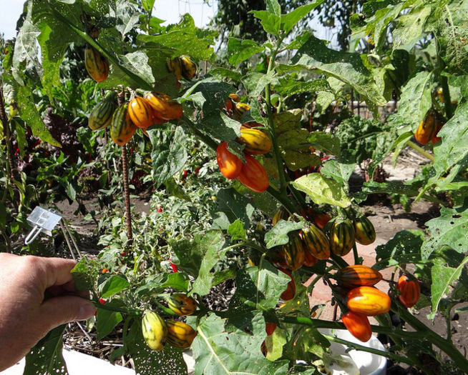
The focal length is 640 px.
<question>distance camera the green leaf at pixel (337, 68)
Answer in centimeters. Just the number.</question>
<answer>95.1</answer>
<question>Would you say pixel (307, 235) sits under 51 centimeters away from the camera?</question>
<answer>no</answer>
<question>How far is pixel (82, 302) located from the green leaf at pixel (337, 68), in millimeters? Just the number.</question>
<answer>541</answer>
